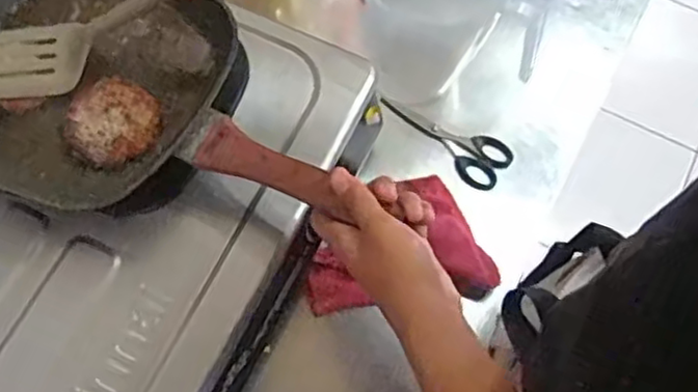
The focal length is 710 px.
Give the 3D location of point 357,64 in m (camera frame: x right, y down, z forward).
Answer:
(0.008, -0.124, 0.676)

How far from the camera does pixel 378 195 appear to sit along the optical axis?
0.524m

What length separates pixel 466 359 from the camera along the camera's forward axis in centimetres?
46.9

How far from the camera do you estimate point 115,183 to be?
23.65 inches

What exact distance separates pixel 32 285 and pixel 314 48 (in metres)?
0.331

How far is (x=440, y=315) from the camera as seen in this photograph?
480mm

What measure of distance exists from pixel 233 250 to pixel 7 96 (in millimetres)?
231

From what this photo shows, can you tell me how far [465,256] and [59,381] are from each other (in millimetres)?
385

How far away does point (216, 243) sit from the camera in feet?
2.004

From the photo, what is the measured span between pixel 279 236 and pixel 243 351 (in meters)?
0.104

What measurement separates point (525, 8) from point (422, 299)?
0.470 m

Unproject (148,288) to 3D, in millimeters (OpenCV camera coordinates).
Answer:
(-167, 77, 582)

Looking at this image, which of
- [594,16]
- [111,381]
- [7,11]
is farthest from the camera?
[594,16]

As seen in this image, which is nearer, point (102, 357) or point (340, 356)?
point (102, 357)

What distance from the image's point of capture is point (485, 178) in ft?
2.495

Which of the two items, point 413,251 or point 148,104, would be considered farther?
point 148,104

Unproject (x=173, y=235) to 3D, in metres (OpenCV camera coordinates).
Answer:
(-0.150, 0.034, 0.601)

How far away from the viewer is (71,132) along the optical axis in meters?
0.585

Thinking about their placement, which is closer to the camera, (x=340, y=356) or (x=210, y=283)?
(x=210, y=283)

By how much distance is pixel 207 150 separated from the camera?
56.3 cm

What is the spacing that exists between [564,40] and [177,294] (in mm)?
528

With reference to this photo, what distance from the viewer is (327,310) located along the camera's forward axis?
692 millimetres

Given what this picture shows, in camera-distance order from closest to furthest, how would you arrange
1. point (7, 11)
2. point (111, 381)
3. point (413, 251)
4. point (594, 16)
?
point (413, 251)
point (111, 381)
point (7, 11)
point (594, 16)
